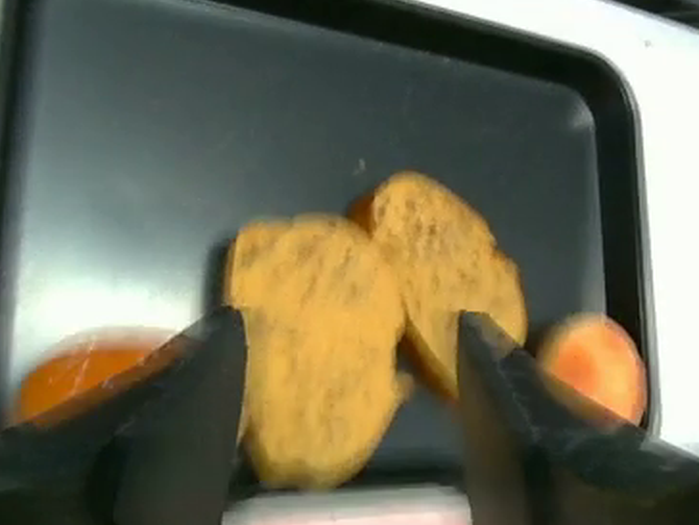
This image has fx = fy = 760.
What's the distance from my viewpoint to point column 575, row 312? ~0.421 m
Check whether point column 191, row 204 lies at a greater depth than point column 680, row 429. no
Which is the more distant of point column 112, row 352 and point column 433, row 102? point column 433, row 102
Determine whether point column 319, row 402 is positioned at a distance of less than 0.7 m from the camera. yes
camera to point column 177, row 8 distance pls ~0.348 m
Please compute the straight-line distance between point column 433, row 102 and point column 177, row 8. ~0.139 m
